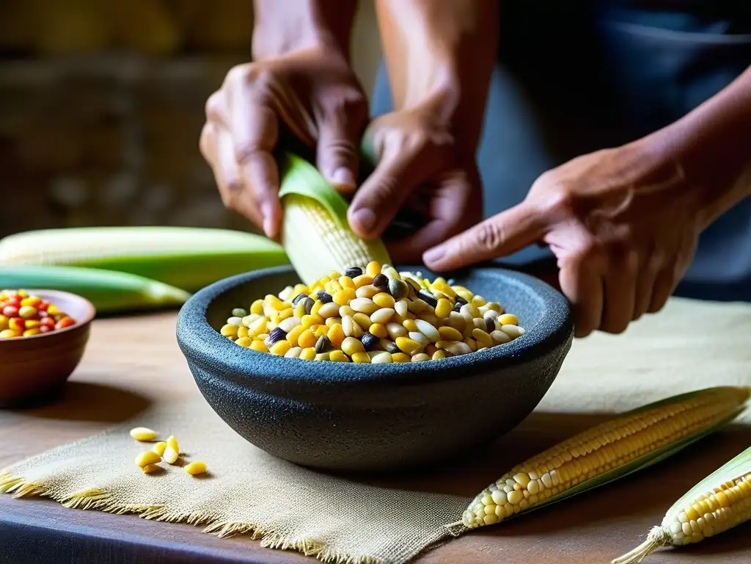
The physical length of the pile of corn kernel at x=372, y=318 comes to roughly 163 mm.
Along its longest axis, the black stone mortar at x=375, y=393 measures 187 mm.
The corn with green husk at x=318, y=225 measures 51 mm across.
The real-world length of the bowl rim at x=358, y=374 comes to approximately 204 mm.
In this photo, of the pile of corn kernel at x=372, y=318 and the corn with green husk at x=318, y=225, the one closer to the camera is the pile of corn kernel.
